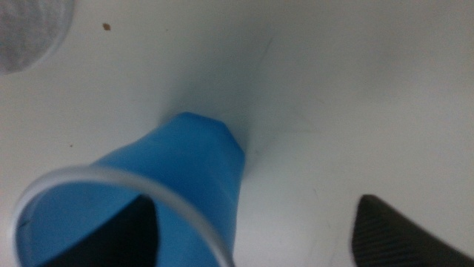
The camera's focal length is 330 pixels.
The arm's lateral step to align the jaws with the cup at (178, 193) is 26 mm left.
